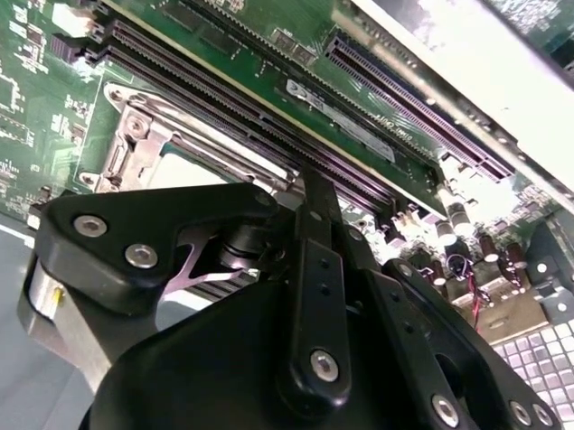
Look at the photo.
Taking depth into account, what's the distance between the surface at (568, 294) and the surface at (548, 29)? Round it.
approximately 12 cm
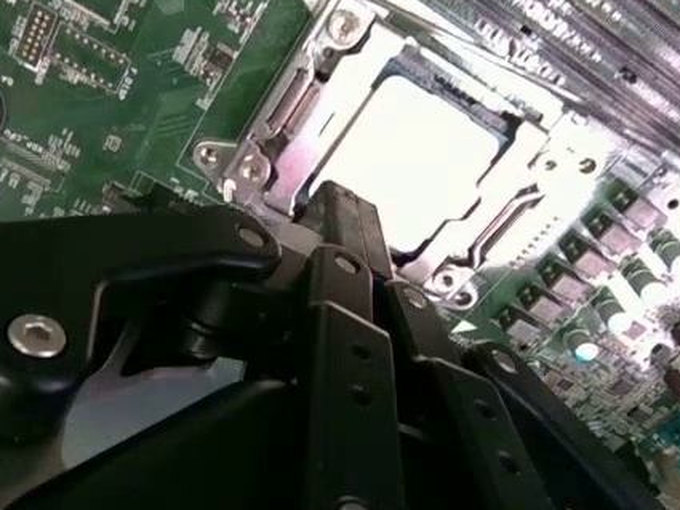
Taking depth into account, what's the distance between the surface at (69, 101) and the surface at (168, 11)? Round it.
approximately 4 cm
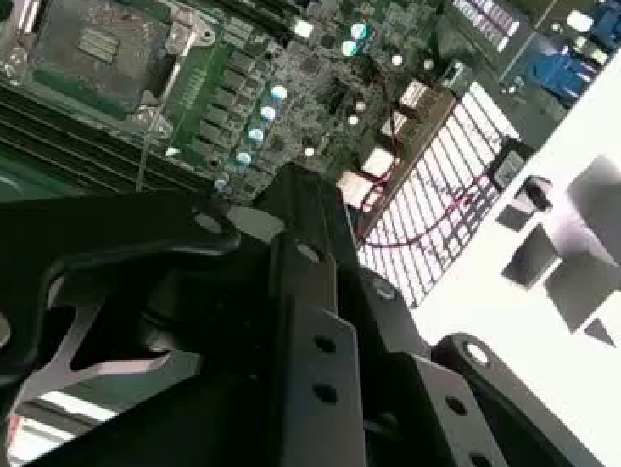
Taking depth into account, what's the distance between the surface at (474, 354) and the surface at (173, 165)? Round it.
approximately 27 cm
